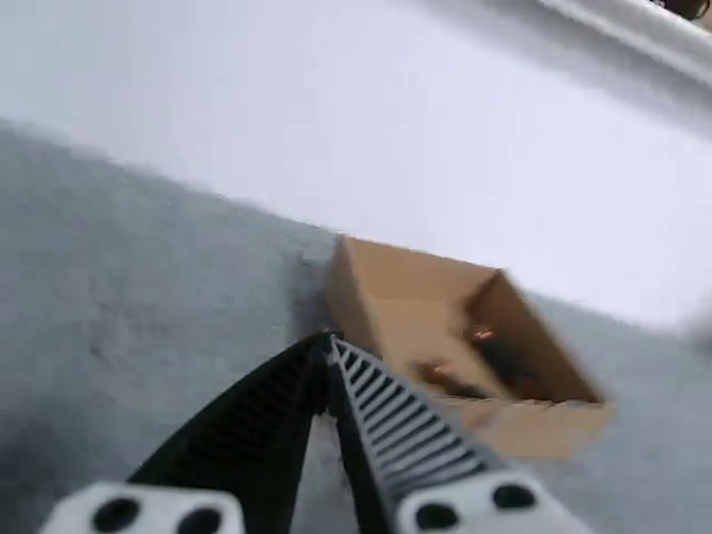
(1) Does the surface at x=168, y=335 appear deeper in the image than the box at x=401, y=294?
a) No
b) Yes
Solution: a
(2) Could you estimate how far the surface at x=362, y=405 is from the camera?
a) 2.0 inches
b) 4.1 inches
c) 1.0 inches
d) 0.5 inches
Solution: b
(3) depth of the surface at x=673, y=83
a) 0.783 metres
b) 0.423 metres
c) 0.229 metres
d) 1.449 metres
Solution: b
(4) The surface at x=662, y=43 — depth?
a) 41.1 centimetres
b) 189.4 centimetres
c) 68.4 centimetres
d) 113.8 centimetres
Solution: a
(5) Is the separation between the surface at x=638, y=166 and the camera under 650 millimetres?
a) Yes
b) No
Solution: a
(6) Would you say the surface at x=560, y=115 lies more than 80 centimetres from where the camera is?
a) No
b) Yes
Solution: a
